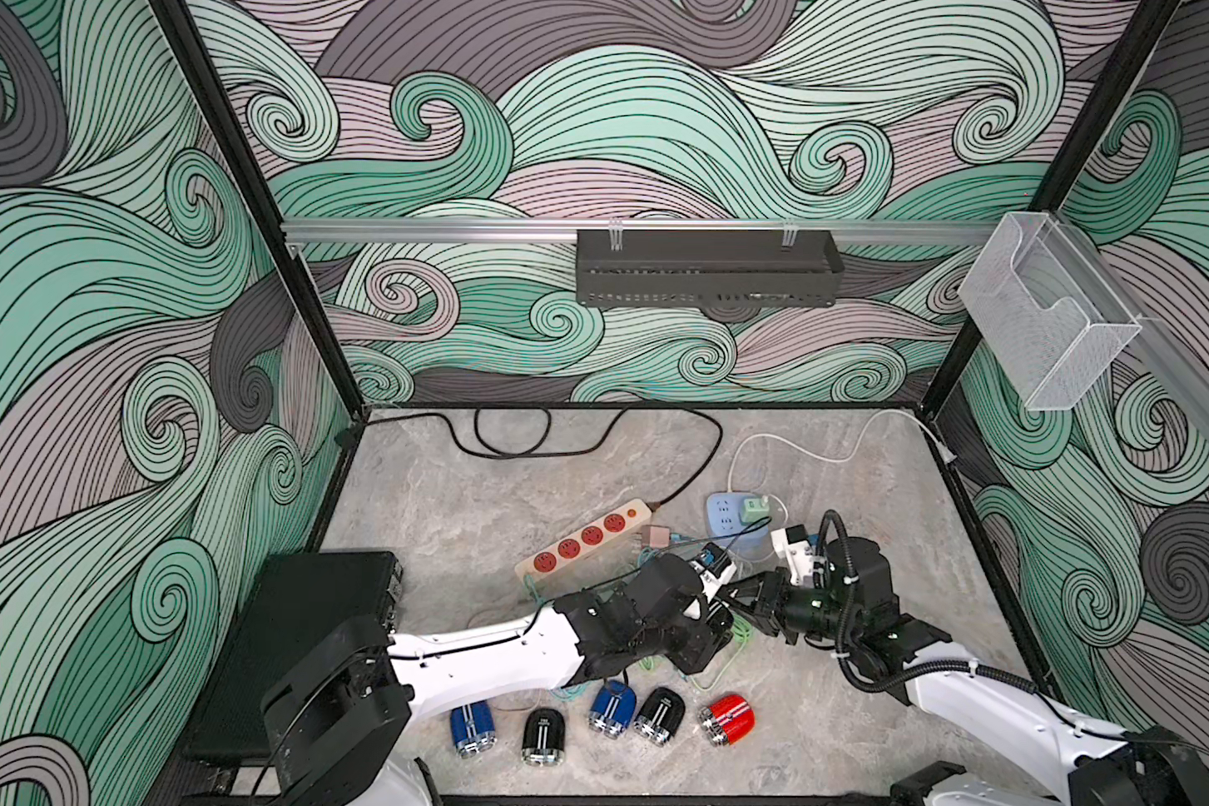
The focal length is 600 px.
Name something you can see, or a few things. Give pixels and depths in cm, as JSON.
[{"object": "black electric shaver", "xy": [661, 712], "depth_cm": 82.0}, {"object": "white power strip cable", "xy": [947, 455], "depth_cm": 119.0}, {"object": "black power strip cable", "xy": [501, 429], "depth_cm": 120.8}]
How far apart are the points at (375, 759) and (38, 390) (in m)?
0.502
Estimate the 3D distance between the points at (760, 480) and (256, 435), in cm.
85.2
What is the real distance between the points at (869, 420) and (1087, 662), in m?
0.532
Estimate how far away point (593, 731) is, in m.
0.823
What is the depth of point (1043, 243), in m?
0.912
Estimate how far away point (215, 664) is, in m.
0.844
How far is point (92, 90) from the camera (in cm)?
65.3
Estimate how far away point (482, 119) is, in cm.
86.1
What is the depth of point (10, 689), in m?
0.565
